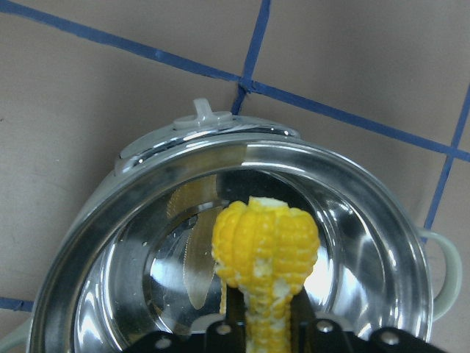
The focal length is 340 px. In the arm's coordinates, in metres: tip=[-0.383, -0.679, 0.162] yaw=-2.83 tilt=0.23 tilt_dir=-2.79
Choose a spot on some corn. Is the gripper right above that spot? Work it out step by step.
Corn: pixel (265, 240)
Going straight down, the gripper lands at: (211, 222)
Offset right in the picture ≈ -0.004 m
Offset up in the picture ≈ 0.034 m (as if seen from straight overhead; perspective puts the point's pixel below the landing spot)
Picture right, in the arm's axes = (cos(yaw), sin(yaw)) = (cos(-2.83), sin(-2.83)) = (-0.952, -0.307)
Picture up, in the arm's axes = (-sin(yaw), cos(yaw)) = (0.307, -0.952)
Move = offset right · picture right + offset up · picture up = -0.004 · (-0.952, -0.307) + 0.034 · (0.307, -0.952) = (0.014, -0.031) m
Target = tip + move = (-0.383, -0.679) + (0.014, -0.031) = (-0.369, -0.710) m
Distance to move = √(0.014² + (-0.031)²) = 0.034 m
Lined up (within 0.02 m)? 0.034 ≥ 0.02, so no
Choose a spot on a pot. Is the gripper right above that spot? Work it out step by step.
Pot: pixel (131, 275)
Going straight down, the gripper lands at: (211, 222)
Offset right in the picture ≈ -0.071 m
Offset up in the picture ≈ -0.029 m
Picture right, in the arm's axes = (cos(yaw), sin(yaw)) = (cos(-2.83), sin(-2.83)) = (-0.952, -0.307)
Picture up, in the arm's axes = (-sin(yaw), cos(yaw)) = (0.307, -0.952)
Move = offset right · picture right + offset up · picture up = -0.071 · (-0.952, -0.307) + (-0.029) · (0.307, -0.952) = (0.059, 0.049) m
Target = tip + move = (-0.383, -0.679) + (0.059, 0.049) = (-0.324, -0.630) m
Distance to move = √(0.059² + 0.049²) = 0.077 m
Lined up (within 0.02 m)? 0.077 ≥ 0.02, so no
